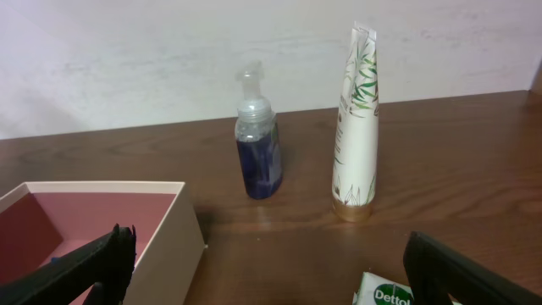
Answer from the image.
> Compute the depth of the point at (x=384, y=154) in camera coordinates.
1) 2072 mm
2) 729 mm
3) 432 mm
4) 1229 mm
3) 432 mm
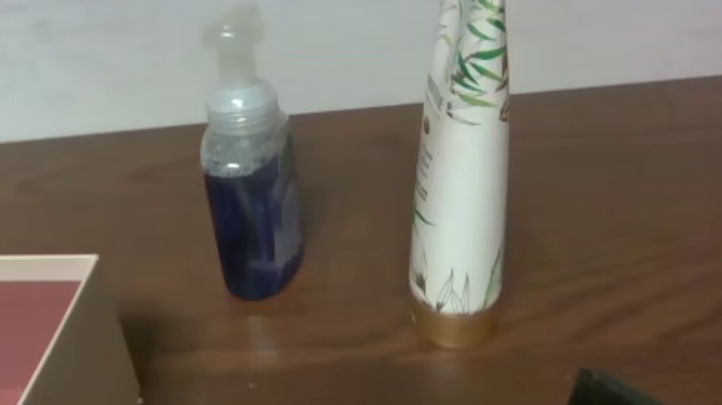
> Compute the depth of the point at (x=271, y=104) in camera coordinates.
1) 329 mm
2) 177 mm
1) 329 mm
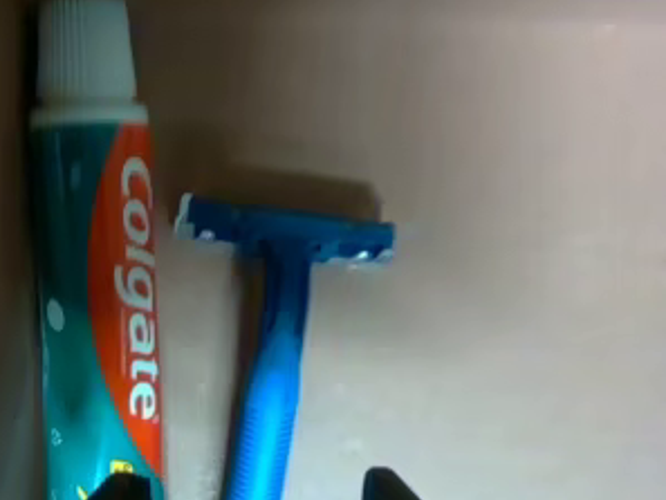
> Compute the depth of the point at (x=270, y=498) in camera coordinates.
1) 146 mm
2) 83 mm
1) 146 mm
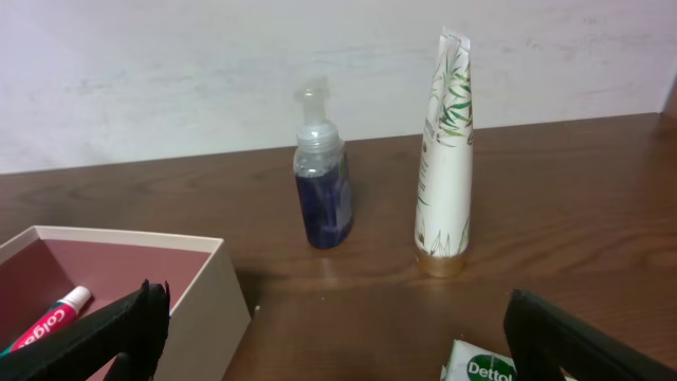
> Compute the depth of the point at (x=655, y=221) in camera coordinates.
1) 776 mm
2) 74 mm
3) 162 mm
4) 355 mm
4) 355 mm
